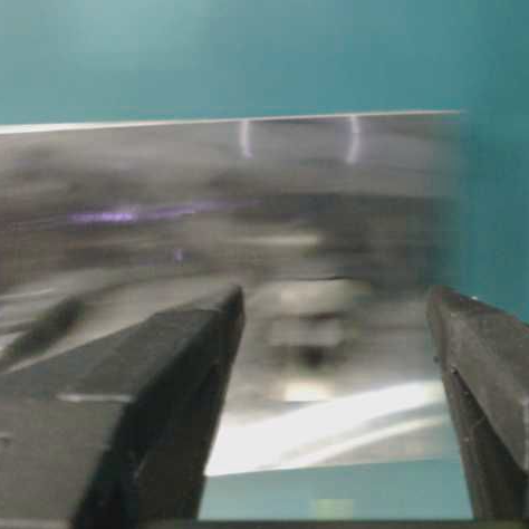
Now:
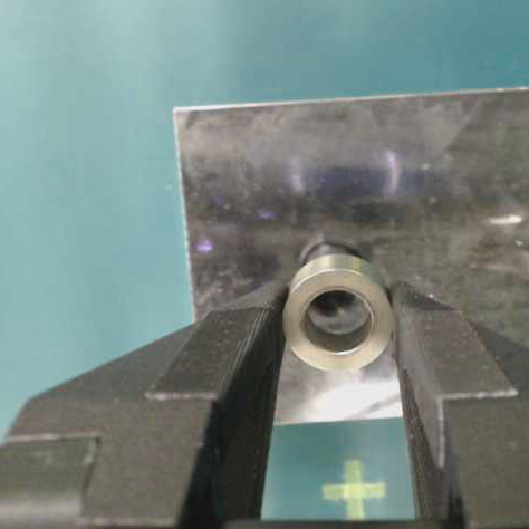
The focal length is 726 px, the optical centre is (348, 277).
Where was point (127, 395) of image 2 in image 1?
on the gripper
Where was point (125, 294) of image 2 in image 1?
out of view
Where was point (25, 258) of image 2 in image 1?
out of view
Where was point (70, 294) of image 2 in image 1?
out of view
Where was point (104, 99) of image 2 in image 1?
out of view
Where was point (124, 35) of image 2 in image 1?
out of view
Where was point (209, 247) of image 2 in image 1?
out of view
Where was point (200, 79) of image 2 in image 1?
out of view
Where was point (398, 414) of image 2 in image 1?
hidden
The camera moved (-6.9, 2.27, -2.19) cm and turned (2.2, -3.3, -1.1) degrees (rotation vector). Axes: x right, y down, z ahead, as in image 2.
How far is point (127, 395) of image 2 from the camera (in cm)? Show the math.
Same point in image 1: it moves with the camera, so can't triangulate
Depth ≈ 8.9 cm
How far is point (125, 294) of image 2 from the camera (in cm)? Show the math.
Same point in image 1: out of view, so can't triangulate
Depth ≈ 25.0 cm
